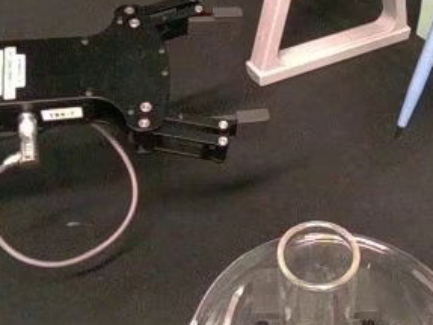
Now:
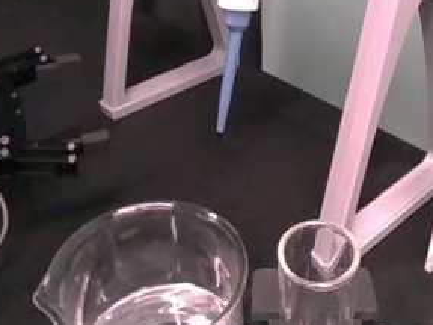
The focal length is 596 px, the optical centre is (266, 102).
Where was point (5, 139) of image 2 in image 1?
[146, 106]
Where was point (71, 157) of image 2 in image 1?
[222, 139]
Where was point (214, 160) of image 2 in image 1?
[378, 154]
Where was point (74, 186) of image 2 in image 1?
[212, 161]
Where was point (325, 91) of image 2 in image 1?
out of view
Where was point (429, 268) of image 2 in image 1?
out of view
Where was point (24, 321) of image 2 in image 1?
out of view
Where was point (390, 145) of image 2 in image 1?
out of view
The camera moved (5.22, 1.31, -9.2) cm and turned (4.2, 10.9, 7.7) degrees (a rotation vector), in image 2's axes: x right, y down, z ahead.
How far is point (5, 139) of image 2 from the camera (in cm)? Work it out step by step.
In image 1: (146, 106)
Lens distortion: small
Corrected for the turn = (146, 106) rotated by (-4.2, -10.9, -7.7) degrees = (26, 176)
Shift in y = 176 - 139 = 37 px
Pixels from centre = 176 - 102 = 74 px
Depth = (focal length * move down - pixels from centre * move ahead) / shift = (596 * 1.31 - 74 * (-9.2)) / 37 = (780.76 - (-680.8)) / 37 = 1461.56 / 37 = 39.5 cm
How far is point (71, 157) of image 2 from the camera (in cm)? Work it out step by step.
In image 1: (222, 139)
Lens distortion: small
Corrected for the turn = (222, 139) rotated by (-4.2, -10.9, -7.7) degrees = (113, 199)
Shift in x = 113 - 71 = 42 px
Pixels from centre = 113 - 266 = -153 px
Depth = (focal length * move right - pixels from centre * move ahead) / shift = (596 * 5.22 - (-153) * (-9.2)) / 42 = (3111.12 - 1407.6) / 42 = 1703.52 / 42 = 40.6 cm
